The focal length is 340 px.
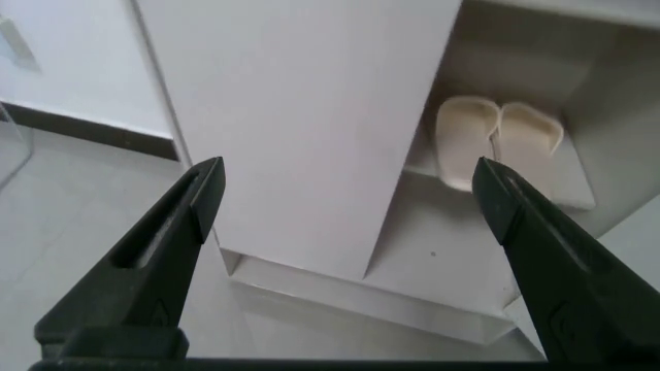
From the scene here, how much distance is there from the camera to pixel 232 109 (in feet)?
1.139

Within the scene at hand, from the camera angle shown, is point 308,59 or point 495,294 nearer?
point 308,59

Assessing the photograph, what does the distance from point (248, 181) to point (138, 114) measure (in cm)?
54.6

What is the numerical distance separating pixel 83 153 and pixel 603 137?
3.595 feet

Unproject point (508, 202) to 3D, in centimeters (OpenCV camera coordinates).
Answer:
(5.8, 0.6, 10.6)

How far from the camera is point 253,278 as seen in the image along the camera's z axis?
684 mm

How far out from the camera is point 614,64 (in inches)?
16.52

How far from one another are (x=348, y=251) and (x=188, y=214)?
41.7cm

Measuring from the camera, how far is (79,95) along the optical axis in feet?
2.646

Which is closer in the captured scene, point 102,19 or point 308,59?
point 308,59

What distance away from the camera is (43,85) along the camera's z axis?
809mm

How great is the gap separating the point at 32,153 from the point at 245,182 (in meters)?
0.808

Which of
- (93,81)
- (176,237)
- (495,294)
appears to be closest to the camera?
(176,237)

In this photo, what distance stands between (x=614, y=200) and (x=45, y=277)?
3.131ft

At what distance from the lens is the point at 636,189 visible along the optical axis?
1.094 feet

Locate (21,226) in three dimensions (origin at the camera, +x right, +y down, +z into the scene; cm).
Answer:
(-68.6, 9.4, 74.4)

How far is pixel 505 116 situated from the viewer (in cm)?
45.7

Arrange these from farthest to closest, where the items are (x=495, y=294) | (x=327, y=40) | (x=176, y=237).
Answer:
(x=495, y=294), (x=327, y=40), (x=176, y=237)

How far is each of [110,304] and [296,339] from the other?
0.627m

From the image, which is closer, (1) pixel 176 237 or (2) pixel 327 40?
(1) pixel 176 237

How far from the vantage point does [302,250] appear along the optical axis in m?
0.528

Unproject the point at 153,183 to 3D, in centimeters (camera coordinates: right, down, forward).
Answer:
(-43.7, -0.1, 83.7)

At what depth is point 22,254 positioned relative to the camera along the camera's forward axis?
2.308 feet
